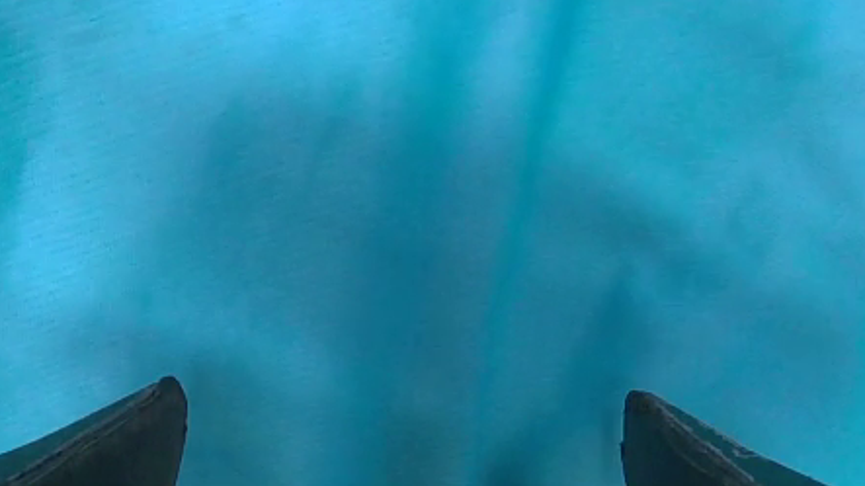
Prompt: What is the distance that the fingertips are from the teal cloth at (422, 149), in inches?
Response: 2.0

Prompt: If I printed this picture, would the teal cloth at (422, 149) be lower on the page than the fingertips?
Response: no

